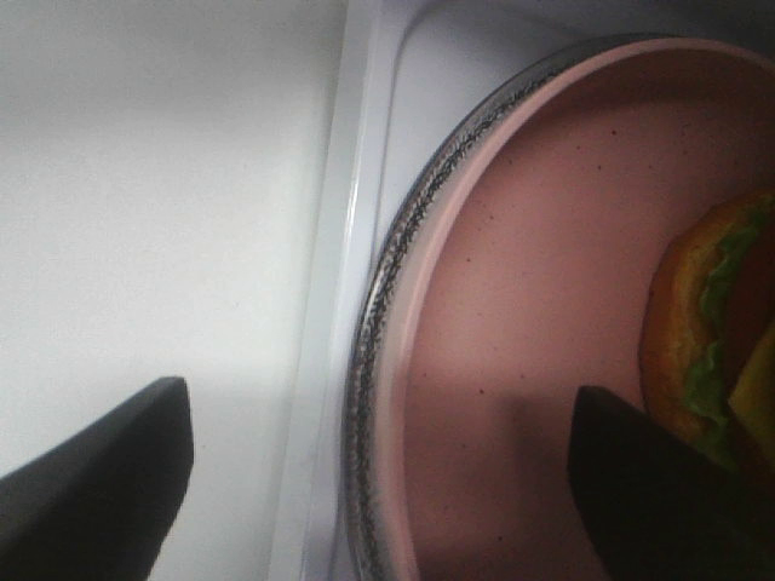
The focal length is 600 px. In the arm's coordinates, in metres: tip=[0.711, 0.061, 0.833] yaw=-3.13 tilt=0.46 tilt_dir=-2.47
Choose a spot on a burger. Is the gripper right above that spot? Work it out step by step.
Burger: at (713, 326)
Where the gripper would land: (324, 372)
Error right in the picture ≈ 0.102 m
Error up in the picture ≈ 0.011 m
Picture right, in the arm's axes = (cos(yaw), sin(yaw)) = (cos(-3.13), sin(-3.13)) = (-1.000, -0.012)
Picture up, in the arm's axes = (-sin(yaw), cos(yaw)) = (0.012, -1.000)
Move = error right * picture right + error up * picture up = 0.102 * (-1.000, -0.012) + 0.011 * (0.012, -1.000) = (-0.102, -0.012) m
Target = tip + move = (0.711, 0.061) + (-0.102, -0.012) = (0.609, 0.049) m
Length of the move = sqrt((-0.102)^2 + (-0.012)^2) = 0.103 m
Lined up (within 0.02 m)? 0.103 >= 0.02, so no
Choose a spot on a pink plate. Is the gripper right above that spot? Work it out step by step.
Pink plate: at (520, 304)
Where the gripper would land: (324, 372)
Error right in the picture ≈ 0.057 m
Error up in the picture ≈ 0.016 m
Picture right, in the arm's axes = (cos(yaw), sin(yaw)) = (cos(-3.13), sin(-3.13)) = (-1.000, -0.012)
Picture up, in the arm's axes = (-sin(yaw), cos(yaw)) = (0.012, -1.000)
Move = error right * picture right + error up * picture up = 0.057 * (-1.000, -0.012) + 0.016 * (0.012, -1.000) = (-0.057, -0.017) m
Target = tip + move = (0.711, 0.061) + (-0.057, -0.017) = (0.654, 0.044) m
Length of the move = sqrt((-0.057)^2 + (-0.017)^2) = 0.059 m
Lined up (within 0.02 m)? 0.059 >= 0.02, so no
